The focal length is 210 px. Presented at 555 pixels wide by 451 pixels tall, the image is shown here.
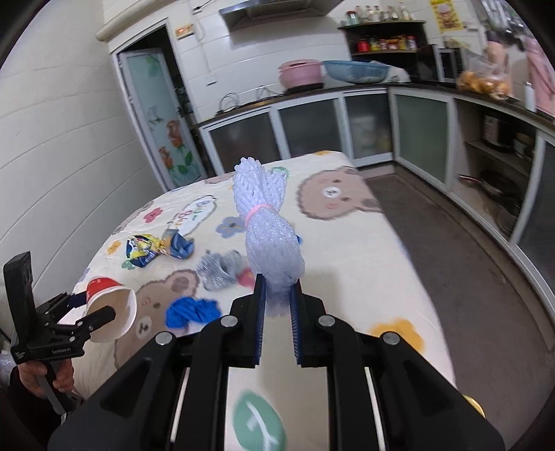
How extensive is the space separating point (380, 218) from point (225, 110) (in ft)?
5.150

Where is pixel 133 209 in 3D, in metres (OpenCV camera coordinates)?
(-1.274, -0.152, 1.580)

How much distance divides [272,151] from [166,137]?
1450 mm

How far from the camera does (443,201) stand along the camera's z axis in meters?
1.020

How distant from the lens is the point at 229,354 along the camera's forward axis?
63 mm

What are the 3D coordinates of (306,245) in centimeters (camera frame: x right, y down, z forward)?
(4.9, 3.4, 36.6)

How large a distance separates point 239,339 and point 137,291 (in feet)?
1.366

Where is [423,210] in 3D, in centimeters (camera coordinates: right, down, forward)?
(90.9, -10.1, 111.1)

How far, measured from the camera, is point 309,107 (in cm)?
124.7

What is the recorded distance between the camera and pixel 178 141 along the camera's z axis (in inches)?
86.56

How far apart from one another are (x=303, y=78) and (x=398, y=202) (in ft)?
3.734

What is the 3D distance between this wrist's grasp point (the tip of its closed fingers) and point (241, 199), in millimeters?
88

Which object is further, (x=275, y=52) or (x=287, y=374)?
(x=275, y=52)

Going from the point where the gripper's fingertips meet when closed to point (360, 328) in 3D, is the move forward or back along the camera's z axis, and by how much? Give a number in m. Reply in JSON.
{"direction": "forward", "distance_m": 0.093}

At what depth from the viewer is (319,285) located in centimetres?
29.3

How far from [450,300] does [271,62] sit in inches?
81.87

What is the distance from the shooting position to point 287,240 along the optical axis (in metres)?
0.123

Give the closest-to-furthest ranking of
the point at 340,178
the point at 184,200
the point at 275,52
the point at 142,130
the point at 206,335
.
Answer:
1. the point at 206,335
2. the point at 340,178
3. the point at 184,200
4. the point at 275,52
5. the point at 142,130

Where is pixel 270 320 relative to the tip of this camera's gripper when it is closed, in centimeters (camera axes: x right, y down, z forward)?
(-1.1, 8.8, 13.6)

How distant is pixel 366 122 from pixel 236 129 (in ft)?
3.064

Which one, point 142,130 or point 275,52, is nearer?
point 275,52

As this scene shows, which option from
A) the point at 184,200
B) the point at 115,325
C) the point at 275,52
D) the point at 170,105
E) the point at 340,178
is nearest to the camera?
the point at 115,325

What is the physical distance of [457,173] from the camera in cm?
88.0

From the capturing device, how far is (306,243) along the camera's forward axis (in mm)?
371

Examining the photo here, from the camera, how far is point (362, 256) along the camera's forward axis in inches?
12.29

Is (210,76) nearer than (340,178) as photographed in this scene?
No

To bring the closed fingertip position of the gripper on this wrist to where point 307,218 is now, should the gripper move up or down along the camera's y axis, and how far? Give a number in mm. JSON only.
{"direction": "up", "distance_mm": 51}
